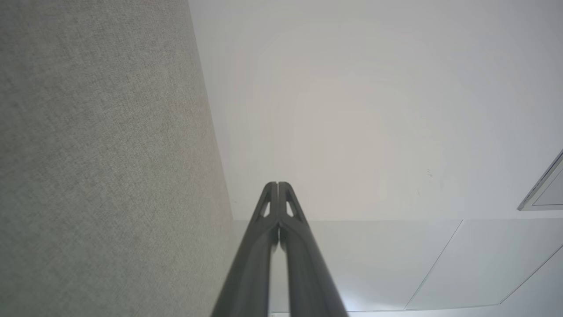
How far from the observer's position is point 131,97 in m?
0.185

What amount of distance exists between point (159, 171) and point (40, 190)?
105mm

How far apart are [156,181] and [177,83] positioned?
12.6 cm

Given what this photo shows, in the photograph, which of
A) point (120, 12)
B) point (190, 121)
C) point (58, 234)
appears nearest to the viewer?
point (58, 234)

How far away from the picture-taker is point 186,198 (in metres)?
0.274

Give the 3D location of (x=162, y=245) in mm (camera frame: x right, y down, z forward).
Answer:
(-121, 96, 217)

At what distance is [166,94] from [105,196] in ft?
0.422

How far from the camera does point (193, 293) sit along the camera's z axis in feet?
0.922

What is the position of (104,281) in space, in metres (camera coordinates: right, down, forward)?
(-0.130, 0.096, 0.152)

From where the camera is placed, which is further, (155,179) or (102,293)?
(155,179)

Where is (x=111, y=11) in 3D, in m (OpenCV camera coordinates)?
(-0.137, -0.113, 0.166)

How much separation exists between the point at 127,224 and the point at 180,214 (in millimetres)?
83

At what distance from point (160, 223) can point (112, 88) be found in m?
0.133

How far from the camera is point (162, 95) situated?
232 millimetres

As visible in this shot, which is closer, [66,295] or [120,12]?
[66,295]

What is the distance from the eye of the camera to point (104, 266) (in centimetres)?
15.3

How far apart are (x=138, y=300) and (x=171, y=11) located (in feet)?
1.055

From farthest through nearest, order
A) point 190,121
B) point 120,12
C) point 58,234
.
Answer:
point 190,121 > point 120,12 > point 58,234

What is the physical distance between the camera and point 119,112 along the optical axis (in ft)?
0.561

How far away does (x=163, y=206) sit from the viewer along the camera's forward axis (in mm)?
222

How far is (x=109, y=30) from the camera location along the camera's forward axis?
163 millimetres

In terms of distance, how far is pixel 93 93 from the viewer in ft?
0.489
